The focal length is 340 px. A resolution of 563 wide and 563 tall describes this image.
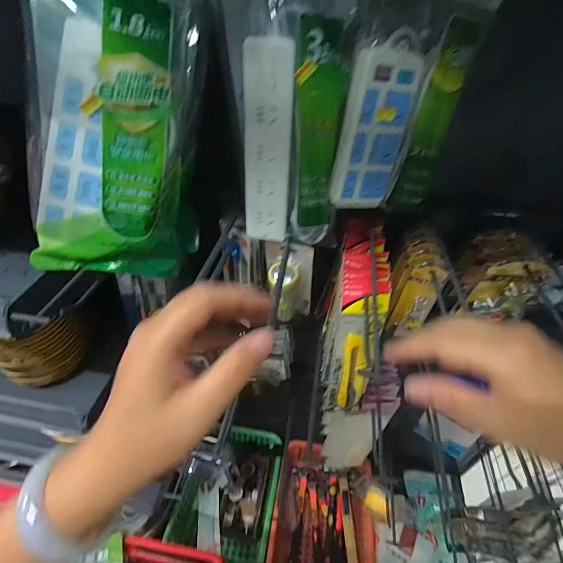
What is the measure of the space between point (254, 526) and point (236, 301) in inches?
42.82

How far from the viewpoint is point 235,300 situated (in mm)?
193

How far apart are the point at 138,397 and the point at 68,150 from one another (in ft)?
0.958

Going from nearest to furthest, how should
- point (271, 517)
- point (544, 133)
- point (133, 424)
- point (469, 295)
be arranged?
1. point (133, 424)
2. point (469, 295)
3. point (544, 133)
4. point (271, 517)

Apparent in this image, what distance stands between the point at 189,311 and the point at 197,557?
63.1 cm

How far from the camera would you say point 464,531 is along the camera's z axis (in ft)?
2.408

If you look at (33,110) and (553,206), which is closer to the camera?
(33,110)

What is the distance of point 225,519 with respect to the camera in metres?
1.059

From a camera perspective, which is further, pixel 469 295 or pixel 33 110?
pixel 469 295

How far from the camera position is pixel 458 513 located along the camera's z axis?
2.551 feet

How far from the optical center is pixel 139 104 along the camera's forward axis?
0.336 meters

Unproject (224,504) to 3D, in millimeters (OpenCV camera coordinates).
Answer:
(-177, 692, 1066)

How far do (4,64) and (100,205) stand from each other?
17.6 centimetres

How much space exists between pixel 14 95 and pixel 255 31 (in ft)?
0.881

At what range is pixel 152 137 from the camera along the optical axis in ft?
1.145

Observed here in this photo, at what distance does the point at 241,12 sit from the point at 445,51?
8.03 inches

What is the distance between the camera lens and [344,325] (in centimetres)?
45.4

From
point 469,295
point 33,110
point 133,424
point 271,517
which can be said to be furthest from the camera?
point 271,517

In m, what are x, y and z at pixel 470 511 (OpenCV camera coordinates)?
(0.417, 0.509, 0.763)

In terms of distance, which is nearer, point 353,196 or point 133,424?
point 133,424

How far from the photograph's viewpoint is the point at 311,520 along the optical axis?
1.079 m

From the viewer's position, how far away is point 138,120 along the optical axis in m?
0.341

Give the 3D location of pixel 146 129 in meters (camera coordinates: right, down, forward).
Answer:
(-0.139, -0.157, 0.346)
